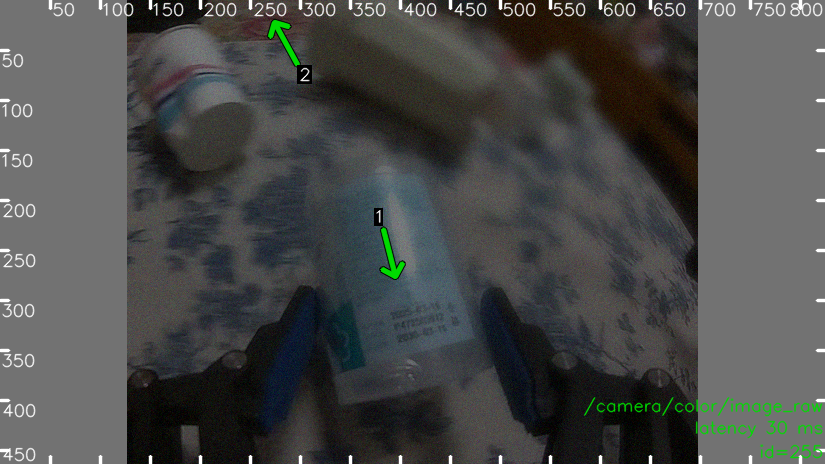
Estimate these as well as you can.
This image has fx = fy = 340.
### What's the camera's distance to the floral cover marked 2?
87 cm

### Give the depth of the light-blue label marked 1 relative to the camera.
10 cm

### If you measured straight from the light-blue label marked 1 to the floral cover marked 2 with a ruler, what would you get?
111 cm

